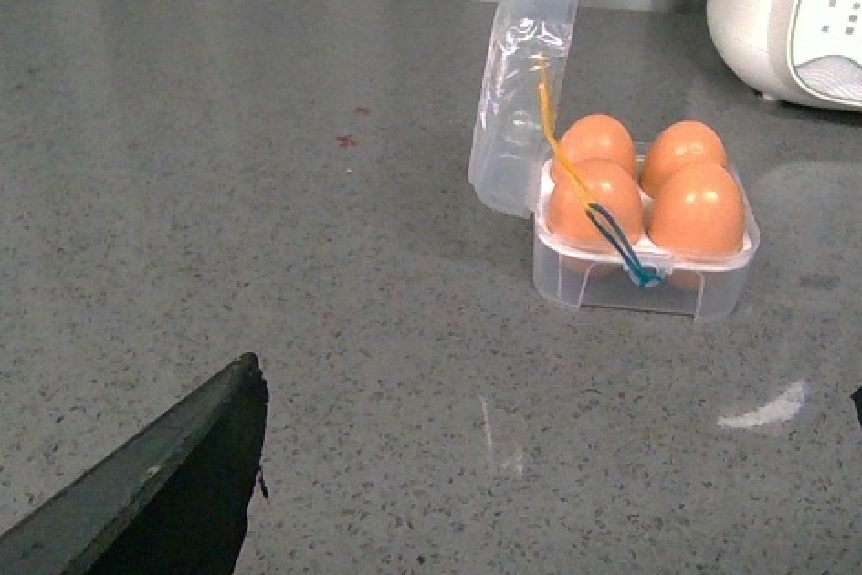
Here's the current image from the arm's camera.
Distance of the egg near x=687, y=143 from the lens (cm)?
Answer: Roughly 34.8 centimetres from the viewpoint.
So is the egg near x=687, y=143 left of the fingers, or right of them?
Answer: For the egg near x=687, y=143, it's right.
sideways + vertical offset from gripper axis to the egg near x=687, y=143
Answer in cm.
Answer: It's 8.2 centimetres to the right and 6.9 centimetres down in the gripper's frame.
